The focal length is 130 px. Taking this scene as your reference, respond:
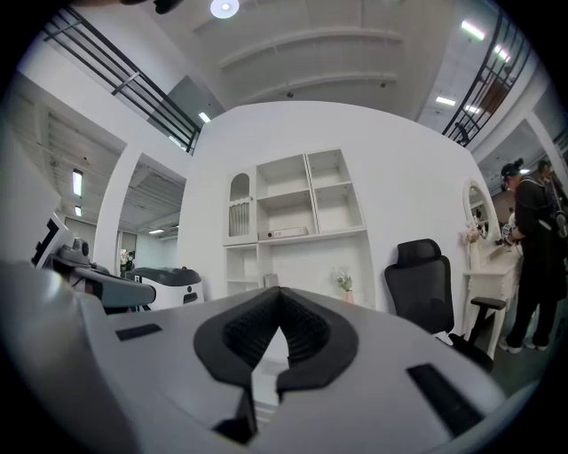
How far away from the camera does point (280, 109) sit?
1.581 meters

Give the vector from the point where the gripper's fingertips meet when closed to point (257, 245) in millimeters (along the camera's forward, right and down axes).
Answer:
(798, -167, 93)

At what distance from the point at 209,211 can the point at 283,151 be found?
1.065 meters

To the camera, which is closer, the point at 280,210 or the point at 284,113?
the point at 280,210

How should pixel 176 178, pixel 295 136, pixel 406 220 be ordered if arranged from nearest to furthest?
pixel 406 220 → pixel 295 136 → pixel 176 178

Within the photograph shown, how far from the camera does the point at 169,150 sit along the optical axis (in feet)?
5.126

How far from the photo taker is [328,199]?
1.072m

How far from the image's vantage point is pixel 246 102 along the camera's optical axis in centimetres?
357.7

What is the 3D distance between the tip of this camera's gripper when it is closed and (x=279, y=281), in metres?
1.034

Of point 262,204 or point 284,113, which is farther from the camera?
point 284,113

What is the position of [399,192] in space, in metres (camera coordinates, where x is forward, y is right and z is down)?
(0.921, 0.997, -0.267)

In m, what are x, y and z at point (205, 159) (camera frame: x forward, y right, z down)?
(1.746, -1.171, -0.979)

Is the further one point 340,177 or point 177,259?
point 177,259

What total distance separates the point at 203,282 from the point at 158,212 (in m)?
3.515

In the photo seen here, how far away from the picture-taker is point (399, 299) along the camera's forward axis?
26.12 inches

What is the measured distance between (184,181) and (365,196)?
8.542 feet

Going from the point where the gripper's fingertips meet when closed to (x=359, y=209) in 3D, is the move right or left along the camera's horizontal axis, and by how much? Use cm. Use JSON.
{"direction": "right", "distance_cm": 48.4}

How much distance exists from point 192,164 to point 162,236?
460.8cm

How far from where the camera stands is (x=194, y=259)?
1.354 m

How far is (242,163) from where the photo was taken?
1460 millimetres

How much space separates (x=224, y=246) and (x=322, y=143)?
1.342 m

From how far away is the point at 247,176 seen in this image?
3.533 ft

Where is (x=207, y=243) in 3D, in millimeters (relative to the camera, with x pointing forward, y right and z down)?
(1337, -824, 211)

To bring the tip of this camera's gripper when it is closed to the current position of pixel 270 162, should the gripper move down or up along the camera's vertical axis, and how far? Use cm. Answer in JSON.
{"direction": "up", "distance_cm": 56.6}

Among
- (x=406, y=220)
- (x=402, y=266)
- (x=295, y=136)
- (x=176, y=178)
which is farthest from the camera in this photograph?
(x=176, y=178)

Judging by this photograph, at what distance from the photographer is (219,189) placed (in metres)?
1.467

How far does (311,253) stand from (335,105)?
186.7 cm
